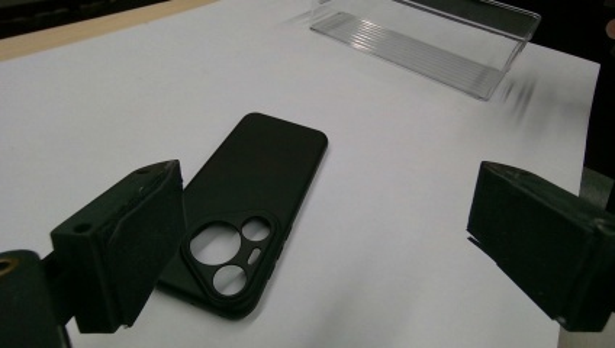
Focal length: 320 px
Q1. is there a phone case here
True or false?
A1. True

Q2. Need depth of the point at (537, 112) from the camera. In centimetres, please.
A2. Roughly 36 centimeters

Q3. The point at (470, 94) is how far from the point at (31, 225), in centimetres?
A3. Roughly 42 centimeters

